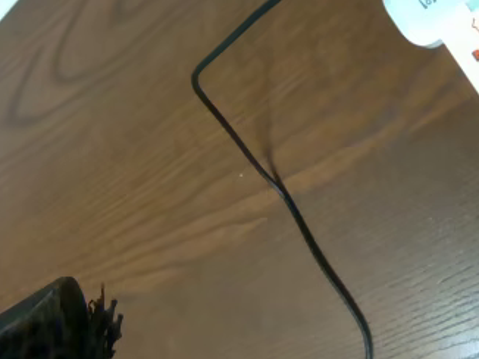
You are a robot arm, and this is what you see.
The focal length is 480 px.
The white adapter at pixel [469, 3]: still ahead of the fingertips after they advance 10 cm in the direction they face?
Yes
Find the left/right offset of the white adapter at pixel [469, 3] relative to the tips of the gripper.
92 mm right
